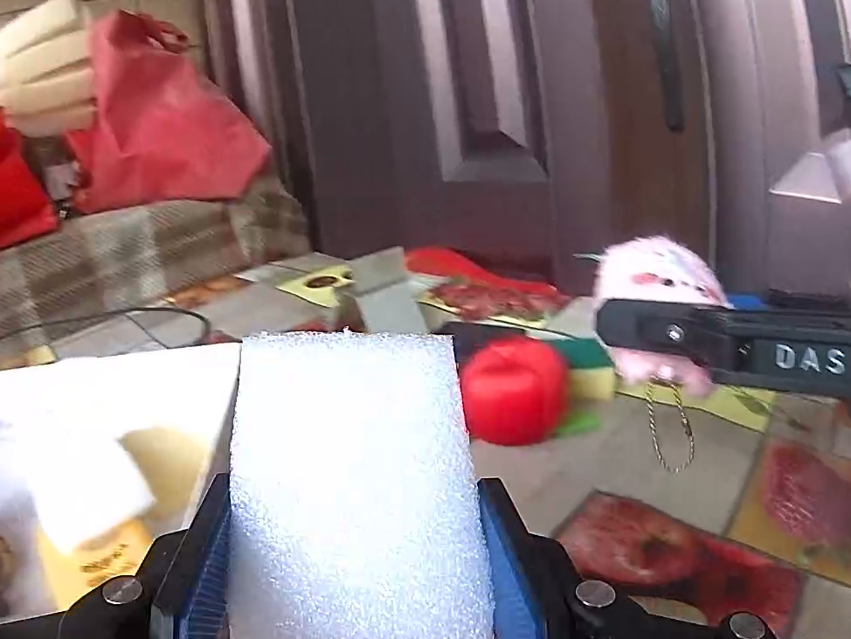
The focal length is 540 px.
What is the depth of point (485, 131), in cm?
77.5
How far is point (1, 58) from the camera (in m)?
0.580
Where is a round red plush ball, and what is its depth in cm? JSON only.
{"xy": [515, 379], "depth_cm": 28.1}
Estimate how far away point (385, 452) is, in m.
0.114
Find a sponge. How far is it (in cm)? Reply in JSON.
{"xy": [360, 600], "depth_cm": 9.5}
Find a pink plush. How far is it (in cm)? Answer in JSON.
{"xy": [660, 269], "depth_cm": 18.7}
